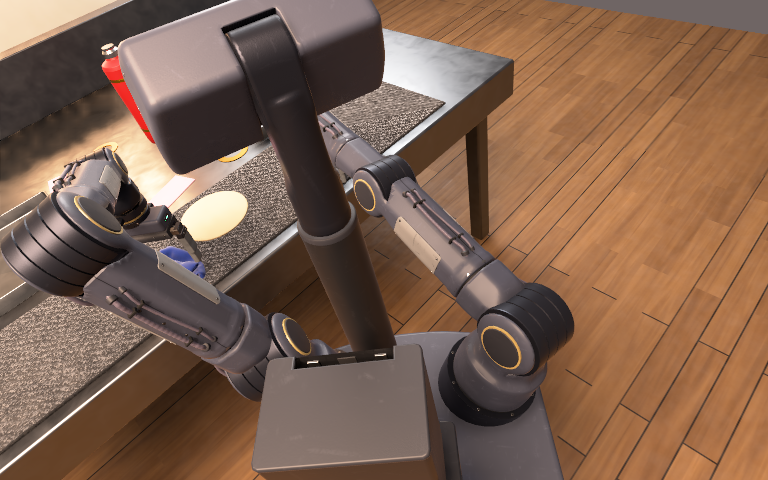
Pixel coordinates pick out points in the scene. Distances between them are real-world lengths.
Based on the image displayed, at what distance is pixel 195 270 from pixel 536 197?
5.089 feet

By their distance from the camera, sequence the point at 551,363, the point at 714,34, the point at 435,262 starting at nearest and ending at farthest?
the point at 435,262 → the point at 551,363 → the point at 714,34

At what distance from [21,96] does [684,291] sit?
241.8cm

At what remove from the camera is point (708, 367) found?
1.459m

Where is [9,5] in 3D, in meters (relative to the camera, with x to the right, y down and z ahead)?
(-1.722, -1.078, 2.144)

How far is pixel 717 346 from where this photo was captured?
149.8 centimetres

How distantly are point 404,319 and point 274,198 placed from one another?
0.827m

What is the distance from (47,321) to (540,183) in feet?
6.172

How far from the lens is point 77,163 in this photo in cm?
69.4

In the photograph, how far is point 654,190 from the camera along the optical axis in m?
1.985

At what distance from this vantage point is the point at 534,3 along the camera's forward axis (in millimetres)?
3377

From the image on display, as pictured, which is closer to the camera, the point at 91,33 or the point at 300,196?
the point at 300,196

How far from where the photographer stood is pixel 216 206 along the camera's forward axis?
1.149m

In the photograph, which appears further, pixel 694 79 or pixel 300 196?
pixel 694 79

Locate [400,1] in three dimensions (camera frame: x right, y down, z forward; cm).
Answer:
(13.6, -196.0, 383.2)

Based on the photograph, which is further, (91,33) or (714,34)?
(714,34)

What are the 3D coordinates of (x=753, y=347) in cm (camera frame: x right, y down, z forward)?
(116.9, 34.0, 147.6)

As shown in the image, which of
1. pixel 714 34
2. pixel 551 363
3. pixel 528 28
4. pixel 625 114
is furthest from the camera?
pixel 528 28

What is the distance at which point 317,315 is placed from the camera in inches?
73.05

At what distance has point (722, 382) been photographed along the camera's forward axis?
1422mm

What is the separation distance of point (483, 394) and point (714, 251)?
147.9 centimetres

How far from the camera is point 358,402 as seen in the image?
360mm

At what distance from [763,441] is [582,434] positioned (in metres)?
0.474
